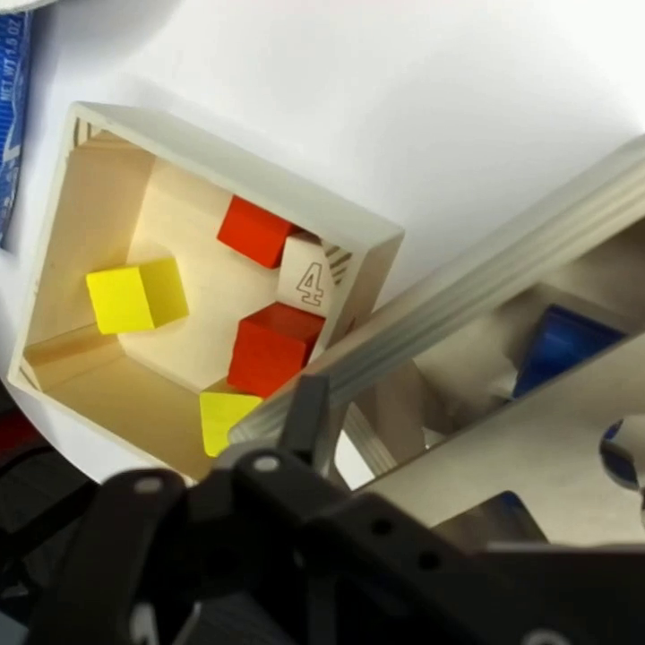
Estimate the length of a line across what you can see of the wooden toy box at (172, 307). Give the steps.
Physical span ~ 13.8 cm
Edges: (111, 434), (248, 153)
Apparent span = sqrt((248 - 111)**2 + (434 - 153)**2) = 313 px
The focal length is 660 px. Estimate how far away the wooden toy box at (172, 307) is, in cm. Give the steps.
Distance from the camera = focal length * physical span / apparent span = 660 * 13.8 / 313 = 29.1 cm
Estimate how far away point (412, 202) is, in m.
0.294
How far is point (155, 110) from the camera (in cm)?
31.2
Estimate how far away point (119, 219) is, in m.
0.314
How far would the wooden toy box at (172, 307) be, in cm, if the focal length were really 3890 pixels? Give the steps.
Distance from the camera = focal length * physical span / apparent span = 3890 * 13.8 / 313 = 171.5 cm
